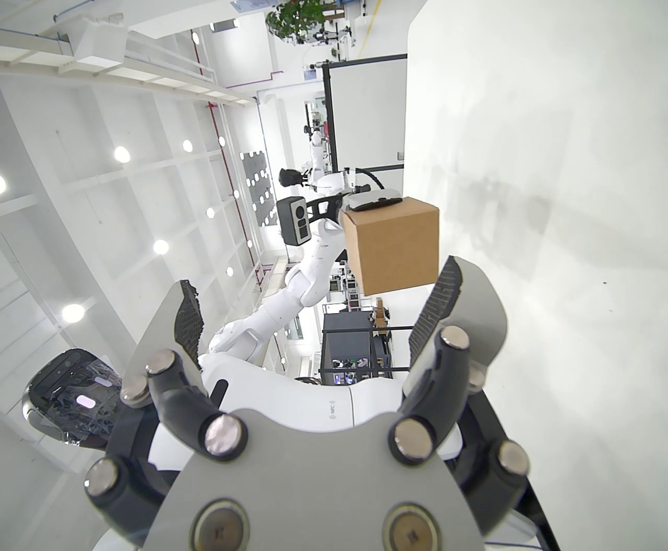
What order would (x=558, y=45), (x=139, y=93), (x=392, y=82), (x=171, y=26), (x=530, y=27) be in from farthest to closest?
1. (x=139, y=93)
2. (x=171, y=26)
3. (x=392, y=82)
4. (x=530, y=27)
5. (x=558, y=45)

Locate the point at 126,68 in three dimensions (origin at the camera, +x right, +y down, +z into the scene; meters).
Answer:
(-2.769, -2.859, 3.292)

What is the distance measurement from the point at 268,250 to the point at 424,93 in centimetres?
733.9

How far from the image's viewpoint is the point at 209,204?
5.855 meters

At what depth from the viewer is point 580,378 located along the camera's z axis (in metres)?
0.194

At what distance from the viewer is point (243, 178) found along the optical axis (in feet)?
22.685

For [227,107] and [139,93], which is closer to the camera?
[139,93]

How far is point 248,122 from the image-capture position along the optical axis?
650.7 centimetres

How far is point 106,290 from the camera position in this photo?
10.602ft

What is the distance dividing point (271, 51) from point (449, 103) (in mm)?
7171

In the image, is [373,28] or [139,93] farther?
[139,93]

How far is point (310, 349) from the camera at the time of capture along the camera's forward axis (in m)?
6.702

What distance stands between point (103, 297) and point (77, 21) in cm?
314.3

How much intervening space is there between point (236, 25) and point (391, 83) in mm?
6750

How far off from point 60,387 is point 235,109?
25.015 ft

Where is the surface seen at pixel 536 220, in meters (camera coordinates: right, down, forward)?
(0.221, -0.050, 0.244)

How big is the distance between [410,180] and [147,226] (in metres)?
4.646

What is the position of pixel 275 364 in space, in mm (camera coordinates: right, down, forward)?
(-1223, 2484, 6515)

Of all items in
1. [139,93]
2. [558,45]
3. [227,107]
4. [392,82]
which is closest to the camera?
[558,45]

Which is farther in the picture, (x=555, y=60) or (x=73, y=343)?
(x=73, y=343)

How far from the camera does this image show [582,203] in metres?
0.186

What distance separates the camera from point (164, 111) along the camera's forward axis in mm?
4725

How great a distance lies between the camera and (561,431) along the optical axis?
0.697 ft
